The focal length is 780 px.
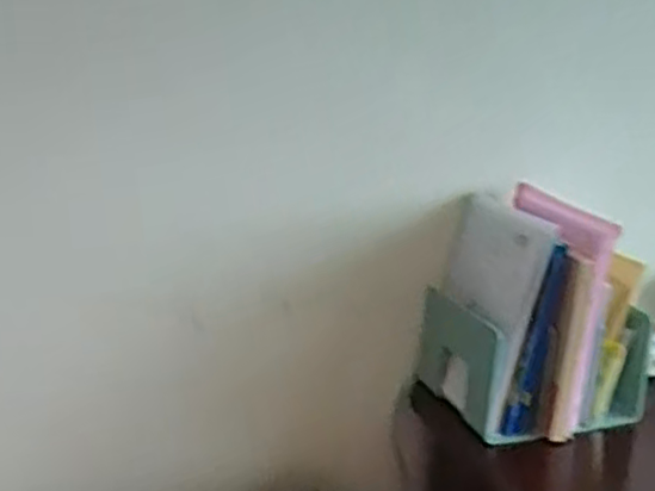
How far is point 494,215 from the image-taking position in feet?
3.83

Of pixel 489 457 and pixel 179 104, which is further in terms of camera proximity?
pixel 489 457

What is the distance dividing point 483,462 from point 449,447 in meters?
0.09

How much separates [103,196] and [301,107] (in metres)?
0.21

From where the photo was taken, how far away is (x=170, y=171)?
2.442ft

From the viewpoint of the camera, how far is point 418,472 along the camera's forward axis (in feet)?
4.72

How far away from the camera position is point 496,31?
94.8cm

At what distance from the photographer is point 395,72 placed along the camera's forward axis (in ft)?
2.78

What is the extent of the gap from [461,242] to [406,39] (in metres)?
0.48

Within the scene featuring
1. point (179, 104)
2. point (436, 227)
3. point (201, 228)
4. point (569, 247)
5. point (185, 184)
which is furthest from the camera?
point (436, 227)

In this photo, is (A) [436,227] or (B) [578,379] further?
(A) [436,227]

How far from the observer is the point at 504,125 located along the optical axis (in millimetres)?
1105

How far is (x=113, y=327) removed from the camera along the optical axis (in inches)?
40.70

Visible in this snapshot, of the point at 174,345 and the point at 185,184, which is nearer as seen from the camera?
the point at 185,184

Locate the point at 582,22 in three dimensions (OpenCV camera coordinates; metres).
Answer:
(0.342, -0.300, 1.061)

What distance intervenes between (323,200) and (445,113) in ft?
0.63

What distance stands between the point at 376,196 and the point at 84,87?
641 mm

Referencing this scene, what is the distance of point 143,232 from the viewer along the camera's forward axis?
0.85m

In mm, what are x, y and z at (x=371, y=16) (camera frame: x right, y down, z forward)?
(40, -208, 711)

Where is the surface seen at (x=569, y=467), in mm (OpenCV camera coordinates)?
(335, 308, 1094)

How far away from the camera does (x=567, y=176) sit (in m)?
1.28

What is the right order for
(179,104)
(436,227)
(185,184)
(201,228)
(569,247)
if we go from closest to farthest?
(179,104)
(185,184)
(201,228)
(569,247)
(436,227)

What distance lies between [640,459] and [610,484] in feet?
0.36
